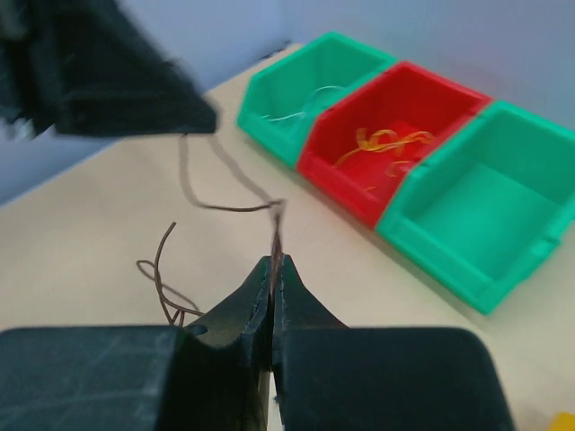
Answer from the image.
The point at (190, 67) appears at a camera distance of 23 inches.
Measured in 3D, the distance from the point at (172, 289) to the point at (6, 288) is 8 inches.
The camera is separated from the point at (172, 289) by 14 inches.
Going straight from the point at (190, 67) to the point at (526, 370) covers 24 inches.
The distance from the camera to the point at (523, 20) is 13 inches.
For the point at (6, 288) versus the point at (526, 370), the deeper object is the point at (6, 288).
